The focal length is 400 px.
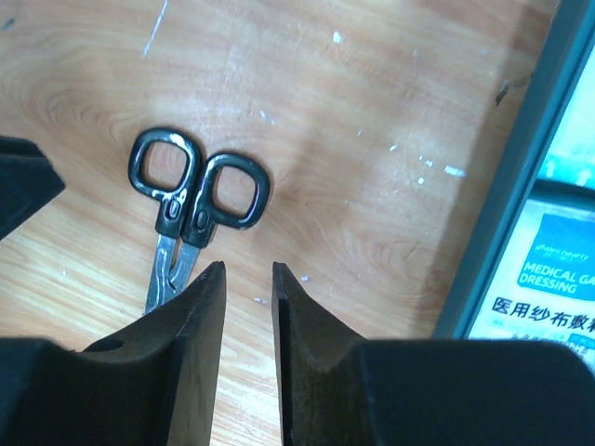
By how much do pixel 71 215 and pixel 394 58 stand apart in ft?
0.52

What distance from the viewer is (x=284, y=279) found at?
12.4cm

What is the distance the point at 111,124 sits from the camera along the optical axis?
0.17 meters

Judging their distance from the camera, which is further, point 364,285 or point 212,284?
point 364,285

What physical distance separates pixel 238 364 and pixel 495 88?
17.1 cm

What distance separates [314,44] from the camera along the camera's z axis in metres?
0.15

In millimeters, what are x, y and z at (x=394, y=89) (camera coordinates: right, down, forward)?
(37, -51, 156)

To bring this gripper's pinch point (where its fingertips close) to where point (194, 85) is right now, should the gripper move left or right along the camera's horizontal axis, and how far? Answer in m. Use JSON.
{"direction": "left", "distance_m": 0.023}

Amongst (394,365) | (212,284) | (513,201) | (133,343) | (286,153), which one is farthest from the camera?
(286,153)

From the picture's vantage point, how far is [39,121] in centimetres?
16.9

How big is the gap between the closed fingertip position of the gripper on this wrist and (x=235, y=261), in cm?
4.0

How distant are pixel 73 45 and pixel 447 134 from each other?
156 millimetres

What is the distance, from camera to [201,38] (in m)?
0.15

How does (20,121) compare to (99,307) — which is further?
(99,307)

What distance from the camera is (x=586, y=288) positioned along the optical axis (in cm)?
16.6

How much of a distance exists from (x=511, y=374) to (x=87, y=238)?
196mm

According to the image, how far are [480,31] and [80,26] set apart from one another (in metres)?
0.15

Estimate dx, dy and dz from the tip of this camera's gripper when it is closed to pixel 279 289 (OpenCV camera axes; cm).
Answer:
(1.3, 0.0, -3.4)

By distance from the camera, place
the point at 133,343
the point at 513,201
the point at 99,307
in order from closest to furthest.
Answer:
the point at 133,343, the point at 513,201, the point at 99,307

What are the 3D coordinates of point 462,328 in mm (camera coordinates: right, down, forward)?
(63, 41, 159)

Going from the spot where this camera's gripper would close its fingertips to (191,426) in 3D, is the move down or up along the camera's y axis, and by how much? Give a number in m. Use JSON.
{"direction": "down", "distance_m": 0.025}

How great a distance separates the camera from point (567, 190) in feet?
0.52

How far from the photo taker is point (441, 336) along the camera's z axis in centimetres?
17.8

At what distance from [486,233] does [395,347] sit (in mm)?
131

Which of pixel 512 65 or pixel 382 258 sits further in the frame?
pixel 382 258

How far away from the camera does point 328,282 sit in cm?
18.8

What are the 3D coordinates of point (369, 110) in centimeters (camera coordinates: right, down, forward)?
(2.8, -4.4, 16.0)
